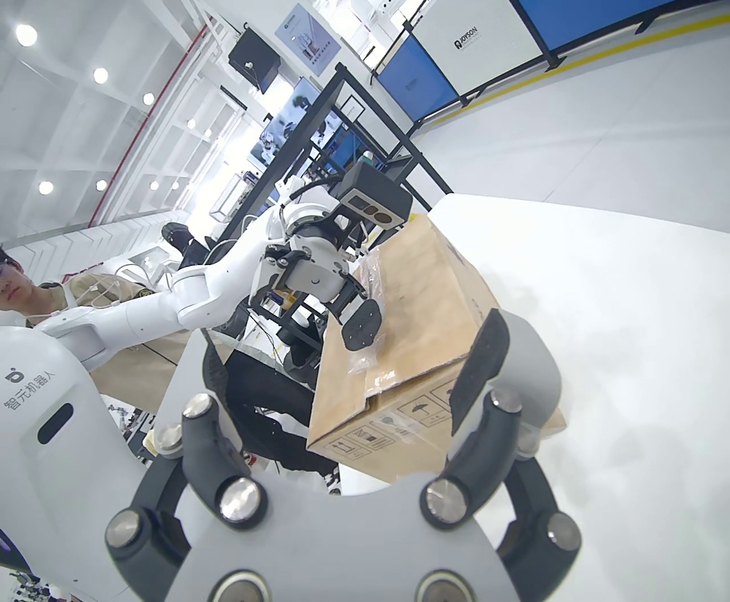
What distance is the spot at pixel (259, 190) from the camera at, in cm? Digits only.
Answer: 84.1
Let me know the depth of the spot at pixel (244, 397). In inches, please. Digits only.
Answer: 37.3
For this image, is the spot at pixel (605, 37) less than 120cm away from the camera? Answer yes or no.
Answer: no
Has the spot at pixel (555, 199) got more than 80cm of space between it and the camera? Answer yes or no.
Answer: yes
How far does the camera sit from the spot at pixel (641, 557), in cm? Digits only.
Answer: 17.9
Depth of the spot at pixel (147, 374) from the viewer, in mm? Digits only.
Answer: 800
